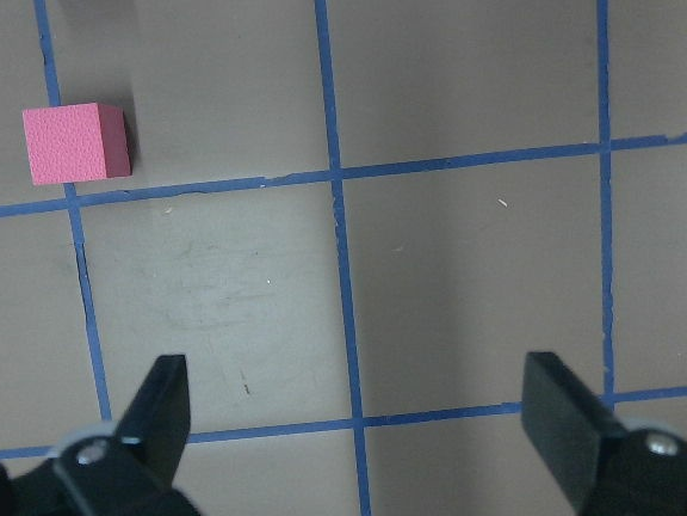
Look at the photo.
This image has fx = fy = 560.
If the gripper must move toward the pinkish-red block located at (75,142), should it shift left or right in the camera image?

left

If a marble started at the pinkish-red block located at (75,142) and rolled straight toward the left edge of the photo, would it cross the photo's centre line?

no

